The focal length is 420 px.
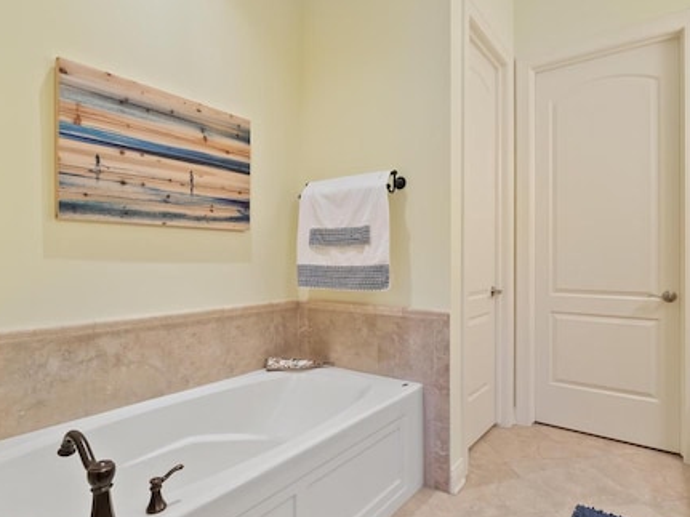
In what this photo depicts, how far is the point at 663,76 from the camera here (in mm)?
2091

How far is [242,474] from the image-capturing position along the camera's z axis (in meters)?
1.21

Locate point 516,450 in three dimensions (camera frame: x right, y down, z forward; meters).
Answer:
(0.94, 1.05, 2.22)

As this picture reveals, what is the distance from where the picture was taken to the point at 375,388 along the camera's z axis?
1.93 m

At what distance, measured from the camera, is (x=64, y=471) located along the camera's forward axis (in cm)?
149

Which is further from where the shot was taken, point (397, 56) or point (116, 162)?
point (397, 56)

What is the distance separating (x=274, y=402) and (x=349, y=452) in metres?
0.69

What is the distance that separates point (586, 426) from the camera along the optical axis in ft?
7.72

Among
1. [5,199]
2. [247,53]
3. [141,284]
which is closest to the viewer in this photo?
[5,199]

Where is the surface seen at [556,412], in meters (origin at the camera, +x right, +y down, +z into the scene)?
(1.30, 0.94, 2.46)

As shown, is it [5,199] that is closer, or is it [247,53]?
[5,199]

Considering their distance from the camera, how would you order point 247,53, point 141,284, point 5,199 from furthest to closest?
point 247,53 > point 141,284 > point 5,199

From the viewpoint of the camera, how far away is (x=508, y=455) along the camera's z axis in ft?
7.11

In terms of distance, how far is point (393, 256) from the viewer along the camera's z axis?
2.07m

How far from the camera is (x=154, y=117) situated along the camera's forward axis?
6.07ft

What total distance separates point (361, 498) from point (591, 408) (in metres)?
1.57

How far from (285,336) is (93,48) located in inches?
60.6

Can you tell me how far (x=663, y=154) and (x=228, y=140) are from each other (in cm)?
224

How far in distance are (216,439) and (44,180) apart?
1208 mm

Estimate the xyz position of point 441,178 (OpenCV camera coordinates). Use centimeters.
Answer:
(45, -36, 189)

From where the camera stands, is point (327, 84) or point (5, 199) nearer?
point (5, 199)

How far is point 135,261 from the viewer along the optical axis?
6.03 feet

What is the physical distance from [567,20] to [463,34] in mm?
932
